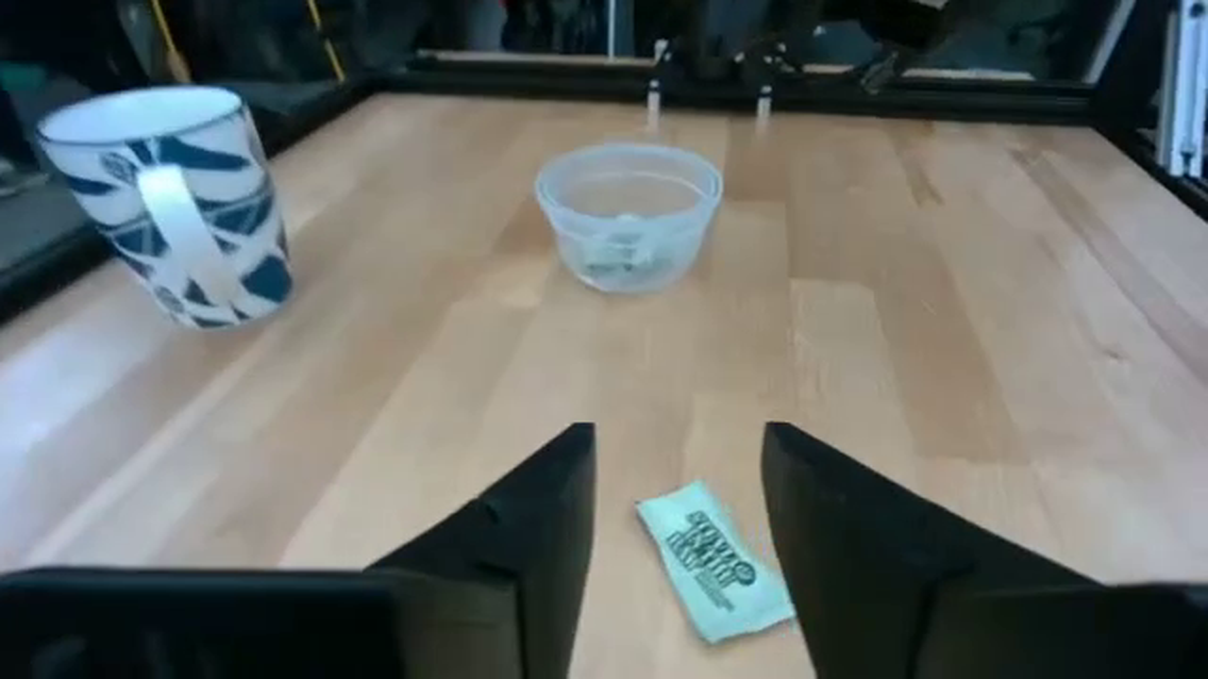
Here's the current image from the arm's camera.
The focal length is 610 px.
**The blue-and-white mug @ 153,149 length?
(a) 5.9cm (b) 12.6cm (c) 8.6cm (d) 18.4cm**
(b) 12.6cm

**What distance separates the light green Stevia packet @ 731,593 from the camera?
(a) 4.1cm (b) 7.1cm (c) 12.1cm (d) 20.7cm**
(d) 20.7cm

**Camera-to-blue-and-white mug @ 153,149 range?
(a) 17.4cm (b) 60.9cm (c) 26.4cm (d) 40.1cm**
(c) 26.4cm

